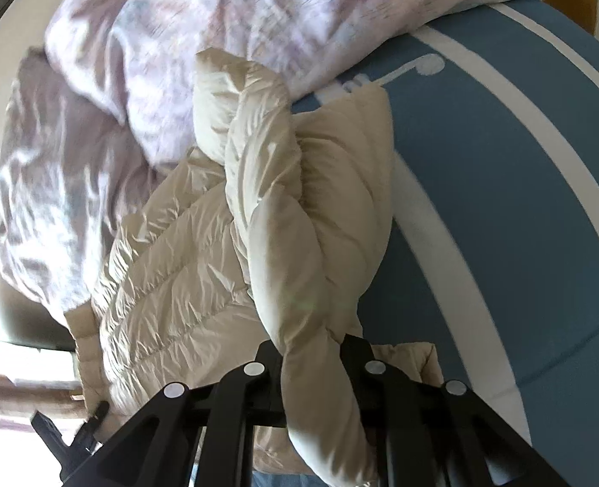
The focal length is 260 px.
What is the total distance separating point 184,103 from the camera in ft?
0.809

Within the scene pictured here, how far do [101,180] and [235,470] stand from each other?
0.406 metres

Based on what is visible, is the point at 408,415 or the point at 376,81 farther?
the point at 376,81

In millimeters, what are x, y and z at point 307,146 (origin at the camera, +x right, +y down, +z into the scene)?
(3, -45, 116)

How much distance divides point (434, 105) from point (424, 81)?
2.6 centimetres

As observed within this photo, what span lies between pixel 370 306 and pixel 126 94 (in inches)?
13.92

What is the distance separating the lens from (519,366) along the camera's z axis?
91mm

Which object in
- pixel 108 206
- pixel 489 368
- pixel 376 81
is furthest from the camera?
pixel 108 206

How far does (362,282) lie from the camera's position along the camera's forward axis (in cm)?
9.8

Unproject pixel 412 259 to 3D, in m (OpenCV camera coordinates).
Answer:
(0.065, 0.009, 0.142)

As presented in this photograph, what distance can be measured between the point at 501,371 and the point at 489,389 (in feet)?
0.039

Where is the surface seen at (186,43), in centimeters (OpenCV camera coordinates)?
(-11.4, -19.7, 18.4)

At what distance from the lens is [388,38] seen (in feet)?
0.581

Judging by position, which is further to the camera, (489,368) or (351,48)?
(351,48)

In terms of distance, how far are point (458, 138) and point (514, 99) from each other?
59mm

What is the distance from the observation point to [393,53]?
0.174 m

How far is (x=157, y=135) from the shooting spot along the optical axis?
0.917 feet

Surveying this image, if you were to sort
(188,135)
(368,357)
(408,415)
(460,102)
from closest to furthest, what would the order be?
1. (408,415)
2. (368,357)
3. (460,102)
4. (188,135)

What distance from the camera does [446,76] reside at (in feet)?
0.468

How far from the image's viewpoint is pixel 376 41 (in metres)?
0.180

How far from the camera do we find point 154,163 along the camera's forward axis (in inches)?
12.34

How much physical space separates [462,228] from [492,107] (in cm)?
8.9

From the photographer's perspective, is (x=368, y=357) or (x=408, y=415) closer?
(x=408, y=415)
